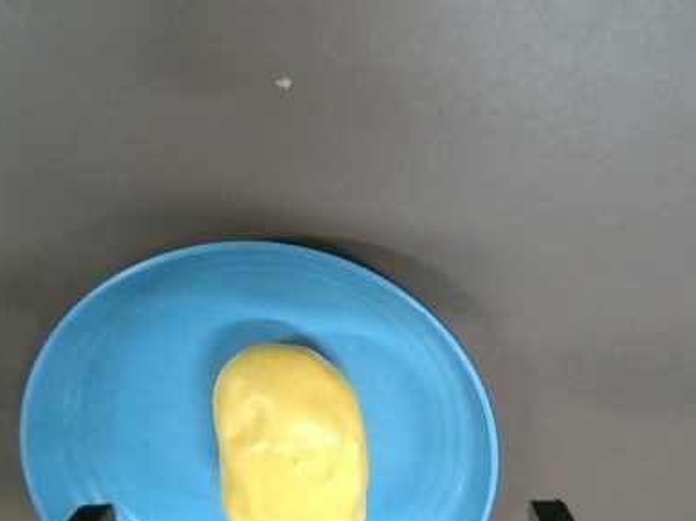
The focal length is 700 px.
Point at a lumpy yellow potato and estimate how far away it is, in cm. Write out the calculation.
Location: (287, 417)
Edges: (220, 459), (365, 445)
Apparent size = √((365 - 220)² + (459 - 445)²) = 146 px
True size ≈ 5.5 cm
Depth = focal length · true size / apparent size = 700 · 5.5 / 146 = 26.4 cm
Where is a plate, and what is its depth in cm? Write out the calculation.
Location: (119, 390)
Edges: (22, 446), (496, 446)
Apparent size = 496 - 22 = 474 px
True size ≈ 19.8 cm
Depth = focal length · true size / apparent size = 700 · 19.8 / 474 = 29.2 cm
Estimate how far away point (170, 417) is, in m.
0.306
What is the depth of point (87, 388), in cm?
29.6
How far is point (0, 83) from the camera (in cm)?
26.8
